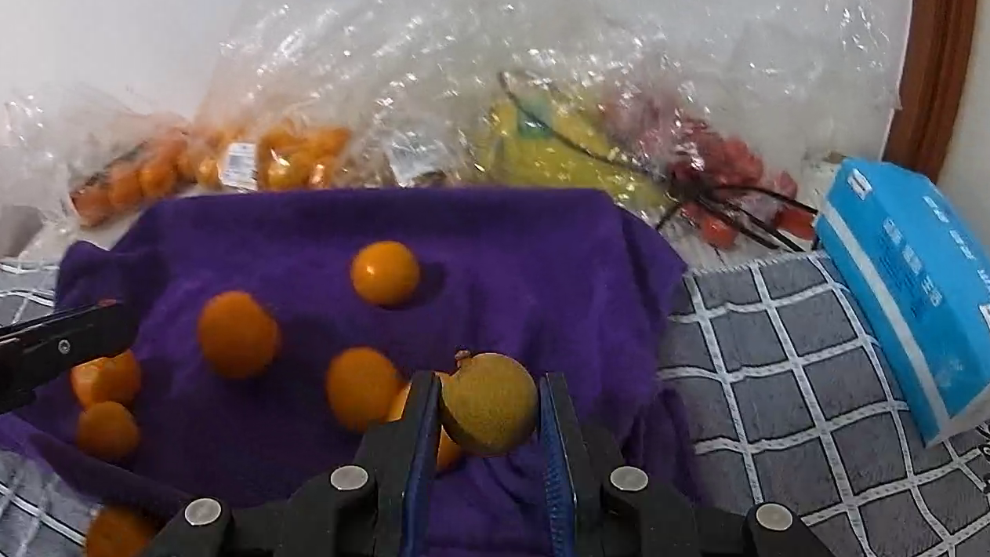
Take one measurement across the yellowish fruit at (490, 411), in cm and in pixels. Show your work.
Physical size ≈ 2.5 cm
Edge pixels: (485, 353), (495, 456)
Apparent size = sqrt((495 - 485)^2 + (456 - 353)^2) = 103 px
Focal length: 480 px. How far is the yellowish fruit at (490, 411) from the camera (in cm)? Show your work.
Depth = focal length * physical size / apparent size = 480 * 2.5 / 103 = 11.7 cm
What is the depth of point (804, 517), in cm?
14.1
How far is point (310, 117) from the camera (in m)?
0.361
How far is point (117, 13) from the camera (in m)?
0.354
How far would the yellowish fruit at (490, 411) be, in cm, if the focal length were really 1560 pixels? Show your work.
Depth = focal length * physical size / apparent size = 1560 * 2.5 / 103 = 37.9 cm
